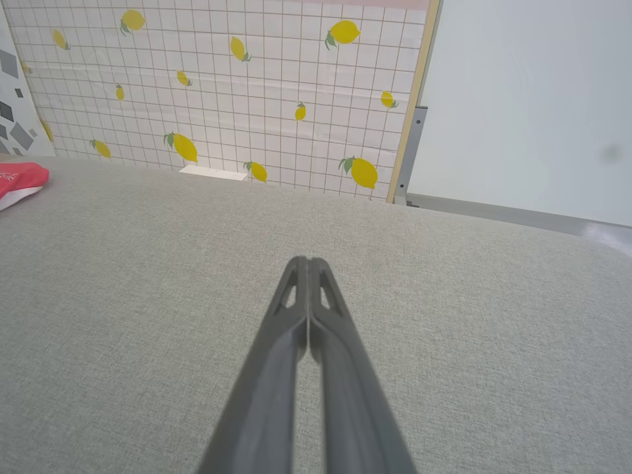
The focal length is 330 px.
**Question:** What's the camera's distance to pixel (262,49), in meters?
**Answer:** 0.837 meters

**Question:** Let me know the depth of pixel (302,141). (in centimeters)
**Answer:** 95.1 centimeters

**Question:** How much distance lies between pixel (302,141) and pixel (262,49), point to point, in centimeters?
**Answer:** 26.0 centimeters

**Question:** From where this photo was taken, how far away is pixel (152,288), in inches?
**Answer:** 11.8 inches

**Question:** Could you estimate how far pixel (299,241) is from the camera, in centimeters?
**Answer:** 37.8 centimeters

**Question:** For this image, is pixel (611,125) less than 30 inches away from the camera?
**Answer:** no

